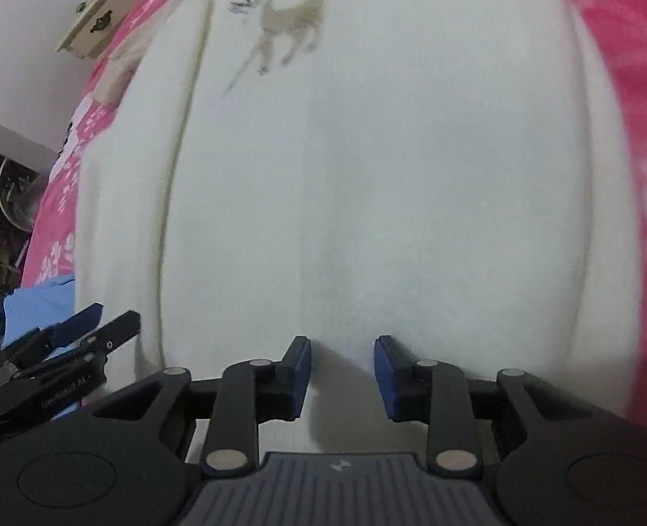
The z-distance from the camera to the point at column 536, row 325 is 10.3 centimeters.
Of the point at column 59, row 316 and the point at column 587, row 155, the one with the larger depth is the point at column 59, row 316.
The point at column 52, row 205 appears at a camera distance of 48.6 centimeters.
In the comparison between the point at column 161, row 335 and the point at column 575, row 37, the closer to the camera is the point at column 575, row 37.
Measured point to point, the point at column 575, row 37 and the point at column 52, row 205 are 63.8 centimeters apart.
